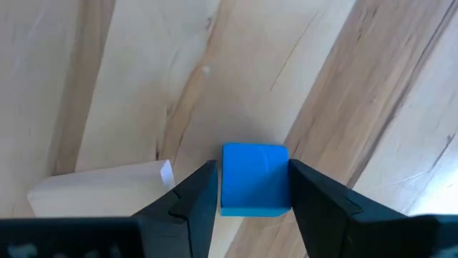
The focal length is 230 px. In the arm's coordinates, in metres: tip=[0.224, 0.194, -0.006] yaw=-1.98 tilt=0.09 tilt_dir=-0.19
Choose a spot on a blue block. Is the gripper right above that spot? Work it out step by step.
Blue block: at (255, 190)
Spot straight below the gripper: (254, 169)
Error right in the picture ≈ 0.000 m
Error up in the picture ≈ -0.005 m
Picture right, in the arm's axes = (cos(yaw), sin(yaw)) = (cos(-1.98), sin(-1.98)) = (-0.398, -0.917)
Picture up, in the arm's axes = (-sin(yaw), cos(yaw)) = (0.917, -0.398)
Move = error right × picture right + error up × picture up = 0.000 × (-0.398, -0.917) + (-0.005) × (0.917, -0.398) = (-0.005, 0.002) m
New position = tip + move = (0.224, 0.194) + (-0.005, 0.002) = (0.219, 0.196) m
Length of the move = √((-0.005)² + 0.002²) = 0.005 m
Lined up (within 0.02 m)? 0.005 < 0.02, so yes
